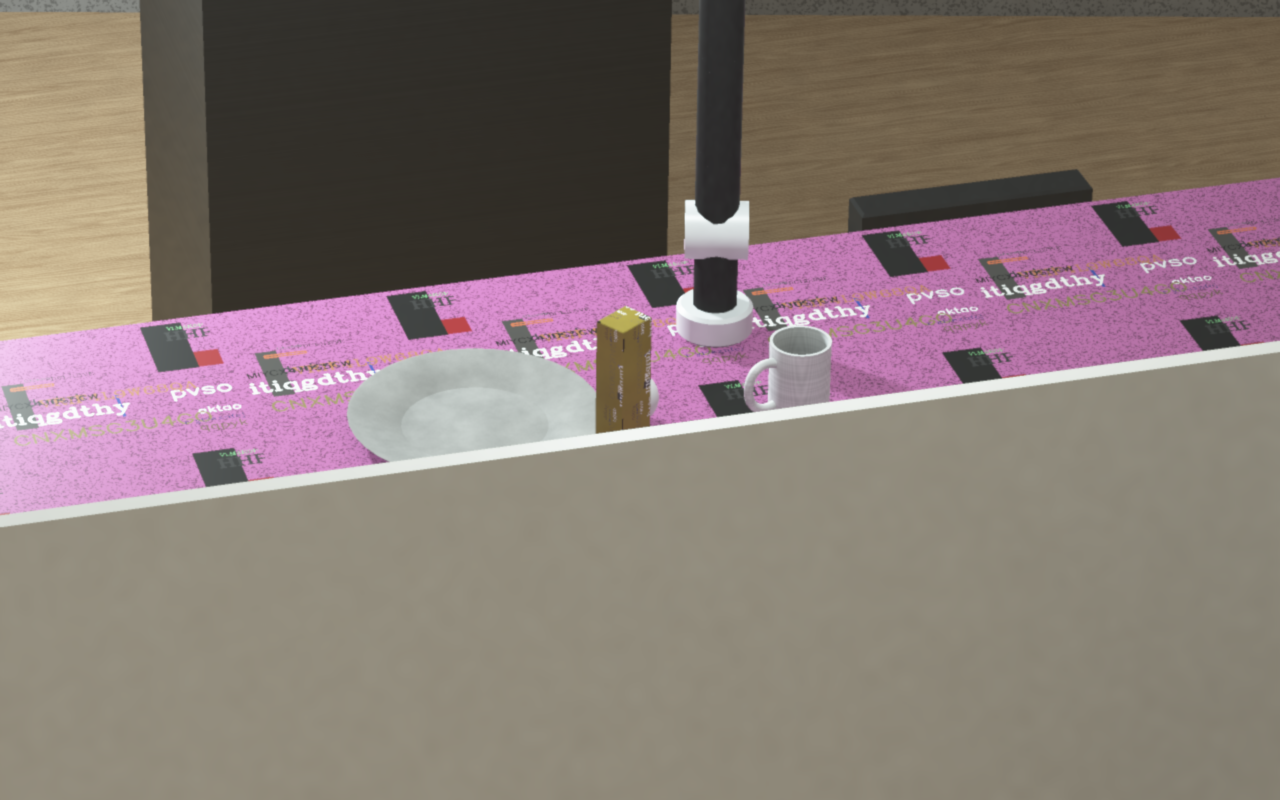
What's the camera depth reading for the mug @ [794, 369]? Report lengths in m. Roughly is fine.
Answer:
5.3 metres
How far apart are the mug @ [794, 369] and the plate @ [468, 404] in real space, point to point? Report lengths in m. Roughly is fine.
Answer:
0.4 metres
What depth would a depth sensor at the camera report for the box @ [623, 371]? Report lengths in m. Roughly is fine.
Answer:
5.2 metres
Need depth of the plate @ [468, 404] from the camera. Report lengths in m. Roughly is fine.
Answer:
5.4 metres
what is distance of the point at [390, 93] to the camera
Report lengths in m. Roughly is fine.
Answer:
6.6 metres
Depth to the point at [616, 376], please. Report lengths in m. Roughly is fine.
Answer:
5.2 metres
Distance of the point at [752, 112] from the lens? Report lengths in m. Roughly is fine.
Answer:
7.9 metres
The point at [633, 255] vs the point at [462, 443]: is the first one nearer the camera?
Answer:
no
